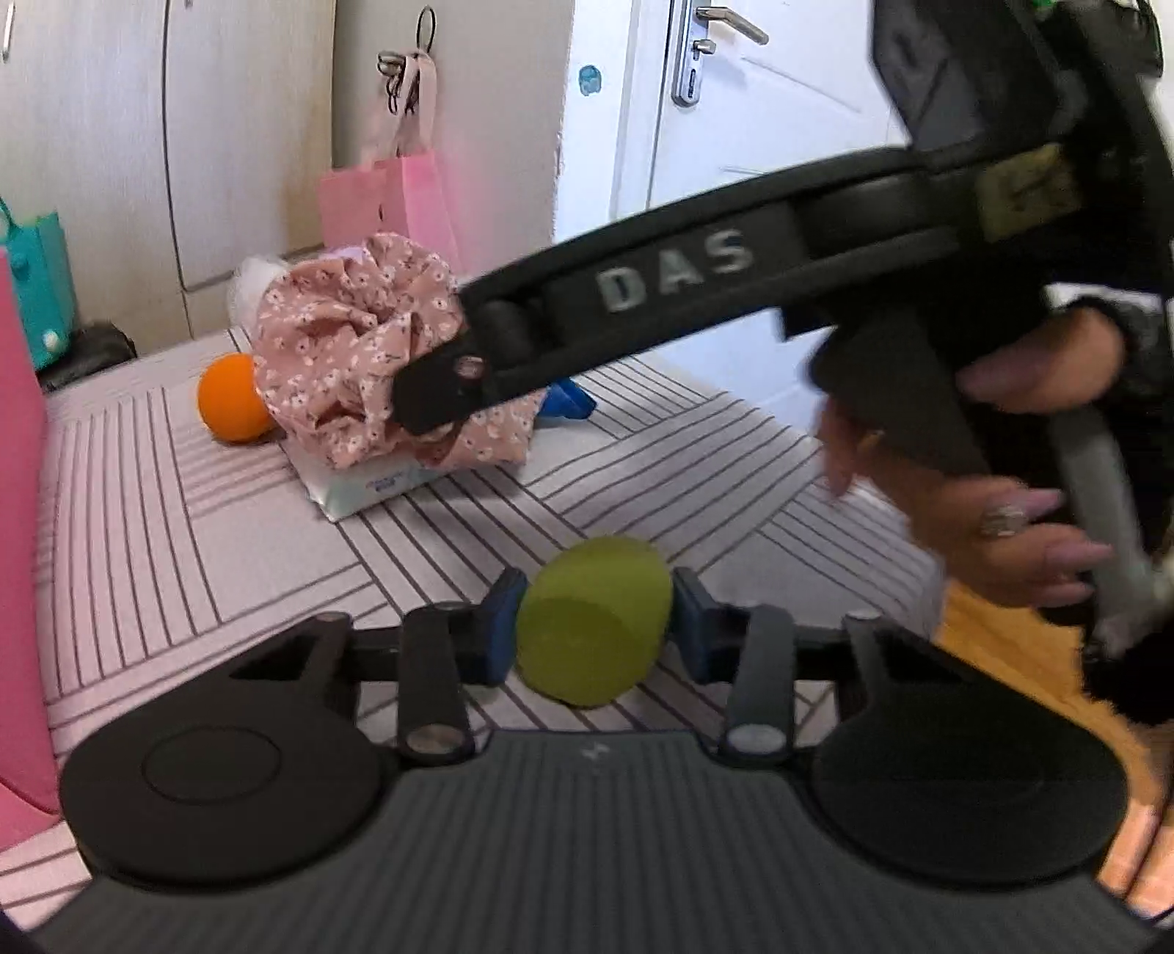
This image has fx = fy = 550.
(1) Is the orange ball seen at (x=231, y=397) or the scrunchie the nearer one?
Solution: The scrunchie is closer.
(2) Is the striped table cloth or the green ball seen at (x=592, y=621) the nearer one?
Solution: The green ball is closer.
(3) For the log: distance between the green ball seen at (x=592, y=621) and the striped table cloth seen at (x=183, y=529)?
Solution: It comes to 6.6 inches.
(4) Quick check: the green ball seen at (x=592, y=621) wider than 2 inches? Return a boolean.
Solution: False
